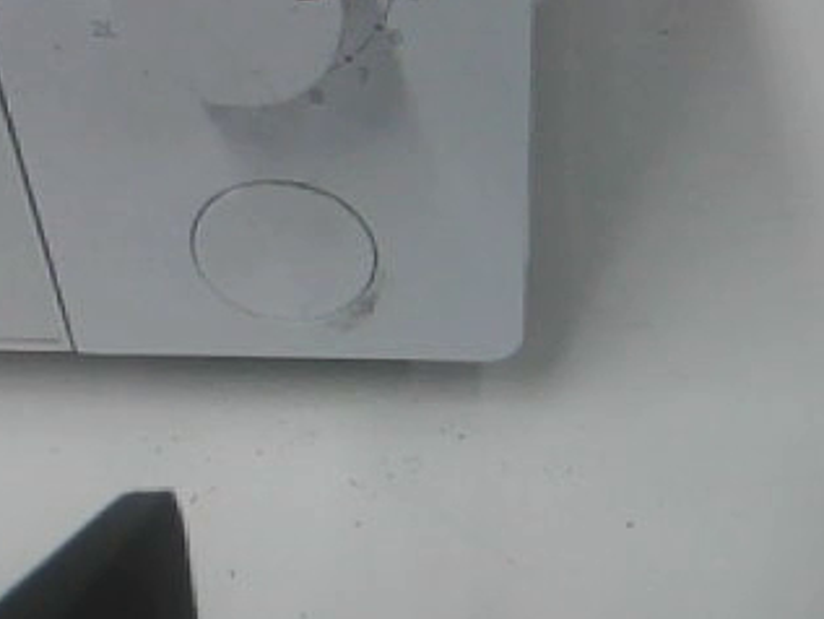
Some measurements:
Looking at the picture, what's the actual width of the round door button? Roughly is fine. Reply in plain English. 4 centimeters or so.
